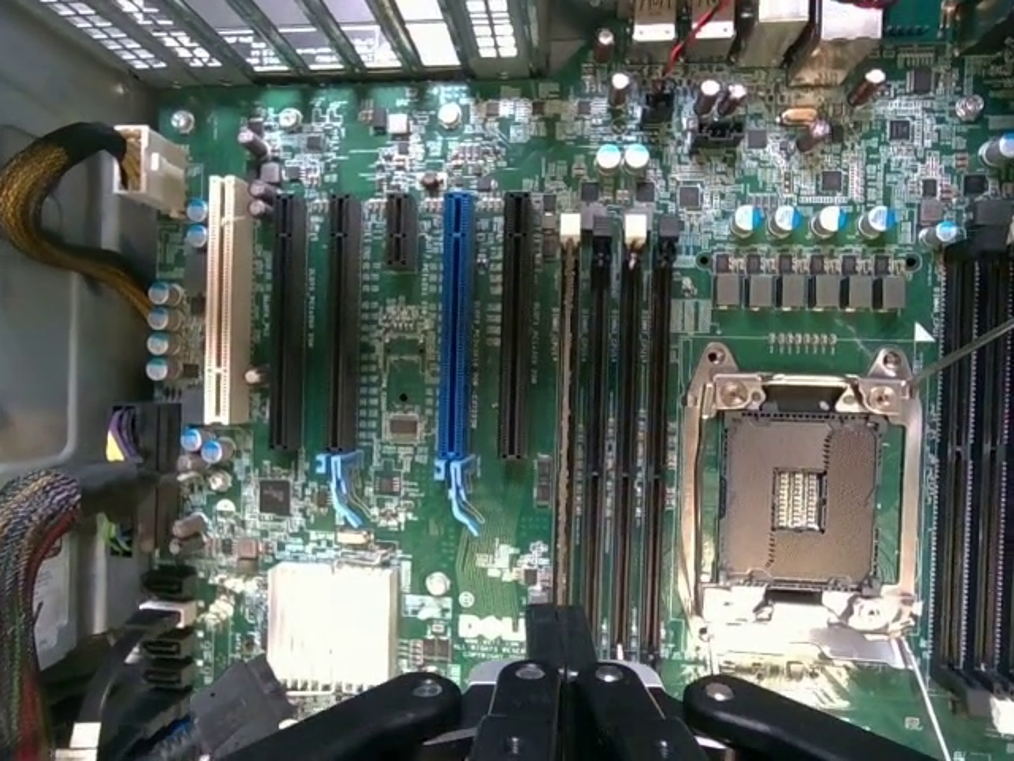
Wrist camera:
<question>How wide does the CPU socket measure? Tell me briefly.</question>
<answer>For the CPU socket, the width is 0.077 m.</answer>
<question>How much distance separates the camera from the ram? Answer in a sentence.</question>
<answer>The camera sees the ram at a depth of 0.197 m.</answer>
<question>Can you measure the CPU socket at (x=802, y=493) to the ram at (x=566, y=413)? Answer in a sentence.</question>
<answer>Taking depth into account, the CPU socket and the ram are 0.086 m apart.</answer>
